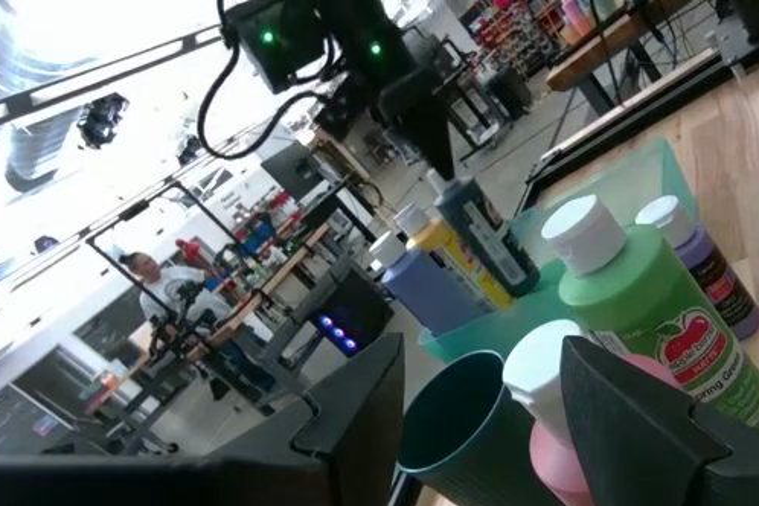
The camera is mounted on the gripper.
Prompt: If the dark cup at (459, 467) and the green bottle at (631, 291) got mixed up and traded places, where would the dark cup at (459, 467) sit relative to the green bottle at (631, 291) afterward, right or left?
Response: right

Prompt: If someone behind the camera can't find the green bottle at (631, 291), should I say check to the left or right of the dark cup at (459, 467)?
Response: right

Prompt: If the photo is trimmed a little at a time from the bottom, which of the pink bottle at (532, 383) or the dark cup at (459, 467) gets cut off first?
Response: the dark cup

Prompt: Would cropping away the right half of the photo leave the pink bottle at (532, 383) in it?
Response: no

